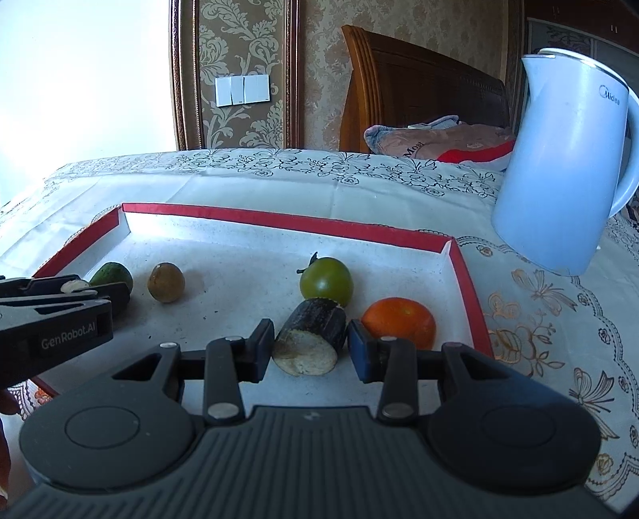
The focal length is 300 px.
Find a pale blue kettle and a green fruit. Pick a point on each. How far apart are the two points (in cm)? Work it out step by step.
Pale blue kettle: at (562, 186), depth ≈ 21.1 cm
Green fruit: at (327, 278), depth ≈ 18.2 cm
Gap across the image ≈ 25.3 cm
Depth gap = 21.1 - 18.2 = 2.9 cm
Distance = √(gap across the image² + depth gap²) = √(25.3² + 2.9²) = 25.5 cm
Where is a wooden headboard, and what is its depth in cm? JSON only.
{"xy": [402, 83], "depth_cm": 105.9}
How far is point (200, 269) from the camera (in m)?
0.228
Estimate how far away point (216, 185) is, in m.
0.374
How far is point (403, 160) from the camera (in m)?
0.486
